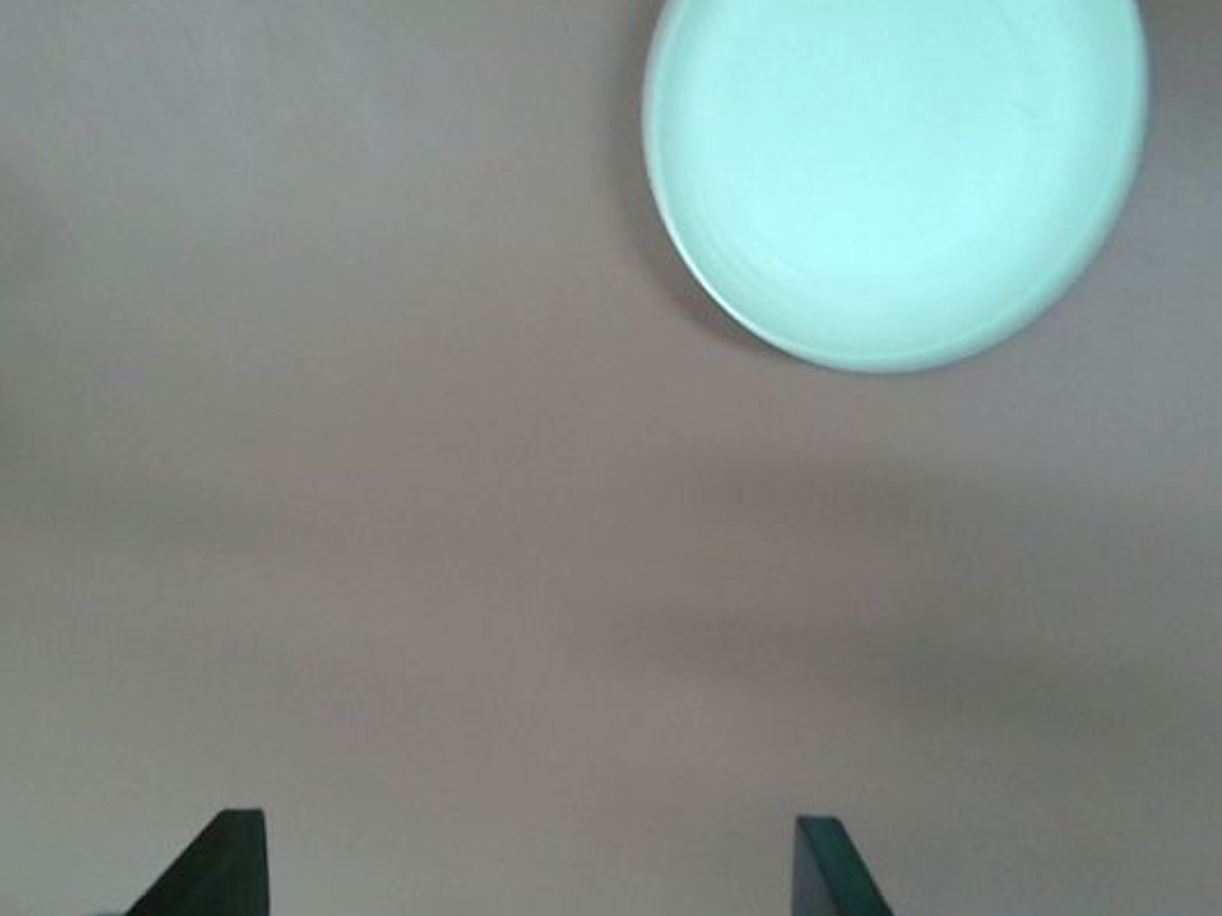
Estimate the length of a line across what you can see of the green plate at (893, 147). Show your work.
Actual span ~ 23.3 cm
Edges: (645, 161), (1137, 161)
Span in pixels = 1137 - 645 = 492 px
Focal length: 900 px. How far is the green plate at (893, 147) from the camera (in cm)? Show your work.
Distance from the camera = focal length * actual span / span in pixels = 900 * 23.3 / 492 = 42.6 cm
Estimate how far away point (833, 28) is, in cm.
42.0
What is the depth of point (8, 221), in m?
0.454
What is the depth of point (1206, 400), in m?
0.465
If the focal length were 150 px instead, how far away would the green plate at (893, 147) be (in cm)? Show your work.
Distance from the camera = focal length * actual span / span in pixels = 150 * 23.3 / 492 = 7.1 cm
